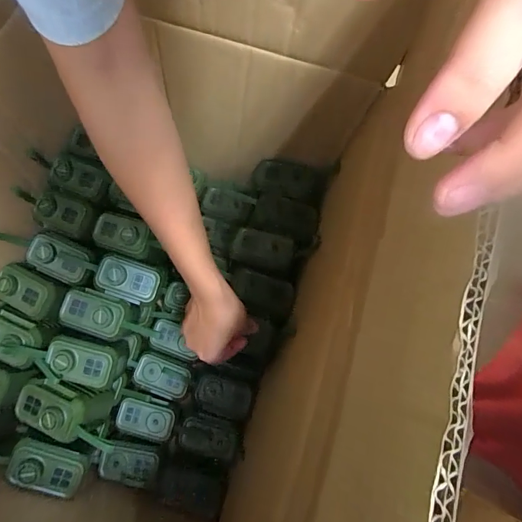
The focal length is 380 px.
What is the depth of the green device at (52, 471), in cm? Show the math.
Opposite edges: (9, 459), (82, 480)
Physical size ≈ 8.8 cm
Apparent size = sqrt((82 - 9)^2 + (480 - 459)^2) = 76 px
Depth = focal length * physical size / apparent size = 380 * 8.8 / 76 = 44.0 cm
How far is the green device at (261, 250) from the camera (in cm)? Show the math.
Opposite edges: (232, 242), (293, 258)
Physical size ≈ 8.7 cm
Apparent size = sqrt((293 - 232)^2 + (258 - 242)^2) = 63 px
Depth = focal length * physical size / apparent size = 380 * 8.7 / 63 = 52.5 cm
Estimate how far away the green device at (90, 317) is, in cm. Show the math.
Opposite edges: (59, 309), (124, 330)
Physical size ≈ 8.6 cm
Apparent size = sqrt((124 - 59)^2 + (330 - 309)^2) = 68 px
Depth = focal length * physical size / apparent size = 380 * 8.6 / 68 = 48.1 cm
